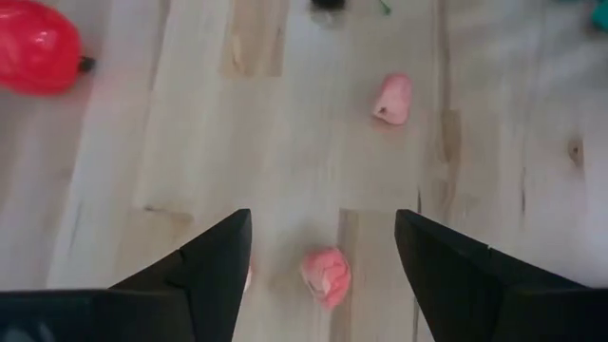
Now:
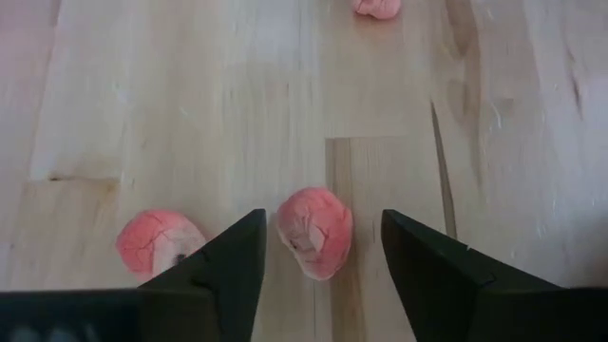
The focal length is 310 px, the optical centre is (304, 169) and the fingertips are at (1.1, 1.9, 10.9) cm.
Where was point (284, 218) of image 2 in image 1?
[307, 268]
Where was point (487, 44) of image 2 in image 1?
[467, 156]
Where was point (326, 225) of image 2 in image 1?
[333, 278]
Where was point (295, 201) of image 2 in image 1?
[315, 258]
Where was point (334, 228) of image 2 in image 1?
[338, 281]
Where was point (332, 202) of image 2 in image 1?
[339, 263]
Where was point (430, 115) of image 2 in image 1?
[417, 200]
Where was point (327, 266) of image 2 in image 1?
[330, 304]
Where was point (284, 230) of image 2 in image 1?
[307, 276]
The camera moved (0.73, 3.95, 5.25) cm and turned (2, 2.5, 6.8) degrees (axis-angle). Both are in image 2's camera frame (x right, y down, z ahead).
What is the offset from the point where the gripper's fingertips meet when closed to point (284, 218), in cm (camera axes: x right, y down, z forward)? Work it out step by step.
Same point in image 1: (307, 268)
Lens distortion: small
With the camera's turn undone = (307, 268) rotated by (-2, -2.5, -6.8) degrees = (306, 280)
Disparity in y = 280 - 218 = 62 px
Pixels from centre = 280 - 169 = 111 px
Depth = (focal length × move down - pixels from centre × move ahead) / disparity = (310 × 3.95 - 111 × 5.25) / 62 = (1224.5 - 582.75) / 62 = 641.75 / 62 = 10.4 cm
Right of the camera = (x - centre x) × depth / focal length = (284 - 304) × 10.4 / 310 = -0.7 cm
Down from the camera = (y - centre y) × depth / focal length = (218 - 169) × 10.4 / 310 = 1.6 cm
From the fingertips = (right, down, depth) - fingertips = (-0.7, 1.6, 10.4) - (1.1, 1.9, 10.9) = (-1.8, -0.3, -0.5) cm
Between the fingers? yes
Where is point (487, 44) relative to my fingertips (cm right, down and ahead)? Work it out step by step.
Same point in image 1: (467, 156)
Lens distortion: small
With the camera's turn undone = (467, 156) rotated by (-2, -2.5, -6.8) degrees = (448, 149)
Disparity in y = 149 - 44 = 105 px
Pixels from centre = 149 - 169 = -20 px
Depth = (focal length × move down - pixels from centre × move ahead) / disparity = (310 × 3.95 - (-20) × 5.25) / 105 = (1224.5 - (-105)) / 105 = 1329.5 / 105 = 12.7 cm
Right of the camera ≈ 7.7 cm
Down from the camera ≈ -5.2 cm
From the fingertips = (right, down, depth) - fingertips = (7.7, -5.2, 12.7) - (1.1, 1.9, 10.9) = (6.6, -7.1, 1.8) cm
Between the fingers? no
